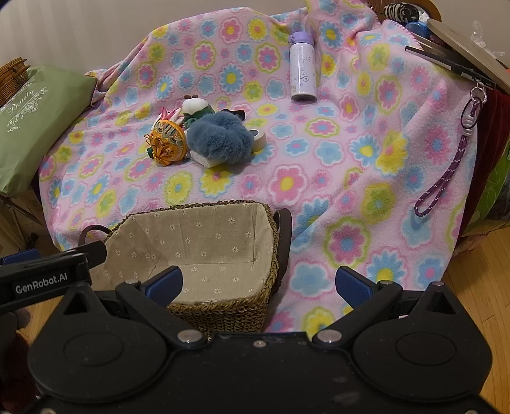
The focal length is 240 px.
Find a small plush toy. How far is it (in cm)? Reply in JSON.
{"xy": [218, 135], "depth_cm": 32.5}
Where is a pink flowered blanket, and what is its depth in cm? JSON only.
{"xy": [351, 160], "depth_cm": 35.4}
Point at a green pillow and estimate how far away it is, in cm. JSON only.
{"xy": [71, 92], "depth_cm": 46.6}
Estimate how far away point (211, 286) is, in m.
0.321
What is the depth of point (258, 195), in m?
0.347
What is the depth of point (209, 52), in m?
0.506
